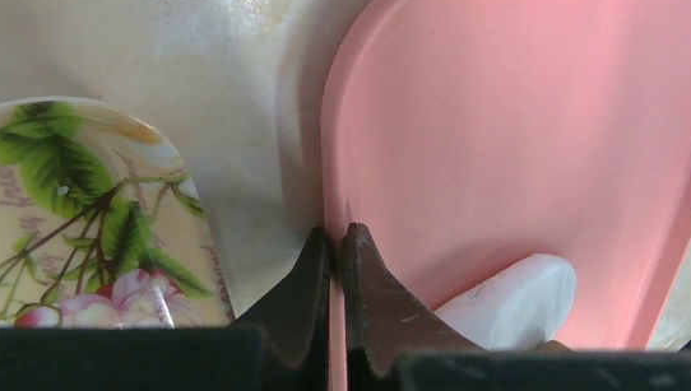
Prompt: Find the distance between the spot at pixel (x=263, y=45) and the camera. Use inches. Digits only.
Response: 4.6

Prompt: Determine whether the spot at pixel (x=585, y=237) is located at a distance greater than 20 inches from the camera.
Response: no

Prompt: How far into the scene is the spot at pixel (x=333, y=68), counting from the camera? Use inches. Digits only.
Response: 5.1

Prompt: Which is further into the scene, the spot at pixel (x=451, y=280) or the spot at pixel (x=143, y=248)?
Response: spot at pixel (x=451, y=280)

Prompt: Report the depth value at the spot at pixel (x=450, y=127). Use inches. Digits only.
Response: 6.3

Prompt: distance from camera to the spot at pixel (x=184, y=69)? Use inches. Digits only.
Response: 4.3

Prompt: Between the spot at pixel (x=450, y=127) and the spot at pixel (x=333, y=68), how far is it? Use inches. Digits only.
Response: 1.9

